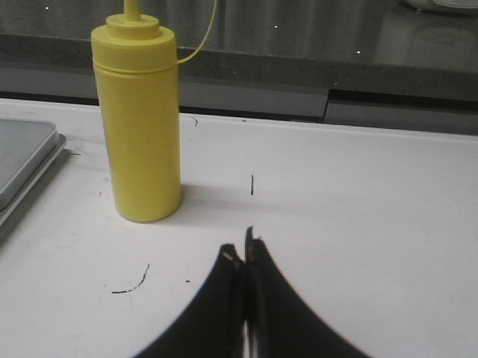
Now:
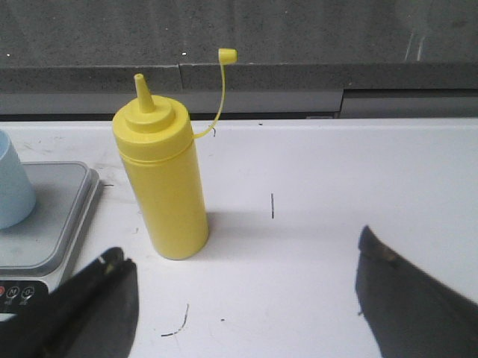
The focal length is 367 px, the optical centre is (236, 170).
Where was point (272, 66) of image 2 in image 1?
[260, 56]
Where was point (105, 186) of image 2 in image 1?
[71, 154]
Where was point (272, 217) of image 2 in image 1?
[252, 194]
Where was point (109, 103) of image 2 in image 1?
[91, 86]
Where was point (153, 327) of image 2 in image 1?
[103, 283]
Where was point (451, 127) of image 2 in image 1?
[433, 138]
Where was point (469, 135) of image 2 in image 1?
[451, 146]
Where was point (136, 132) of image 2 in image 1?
[115, 37]
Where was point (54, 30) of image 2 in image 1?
[44, 15]
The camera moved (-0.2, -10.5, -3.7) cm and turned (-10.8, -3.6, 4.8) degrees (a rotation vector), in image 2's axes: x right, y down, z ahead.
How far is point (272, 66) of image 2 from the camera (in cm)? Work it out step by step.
Match in image 1: (260, 56)
Lens distortion: small
Without the rotation = (260, 56) rotated by (10.8, 3.6, -4.8) degrees = (273, -29)
Shift in y = -29 - 66 = -95 px
Pixels from centre = -29 - 170 = -199 px
Depth = (focal length * move down - pixels from centre * move ahead) / shift = (367 * (-10.5) - (-199) * (-3.7)) / (-95) = (-3853.5 - 736.3) / (-95) = -4589.8 / (-95) = 48.3 cm
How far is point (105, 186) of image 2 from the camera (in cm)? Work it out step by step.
Match in image 1: (71, 154)
Lens distortion: small
Without the rotation = (71, 154) rotated by (10.8, 3.6, -4.8) degrees = (91, 98)
Shift in y = 98 - 186 = -88 px
Pixels from centre = 98 - 170 = -72 px
Depth = (focal length * move down - pixels from centre * move ahead) / shift = (367 * (-10.5) - (-72) * (-3.7)) / (-88) = (-3853.5 - 266.4) / (-88) = -4119.9 / (-88) = 46.8 cm
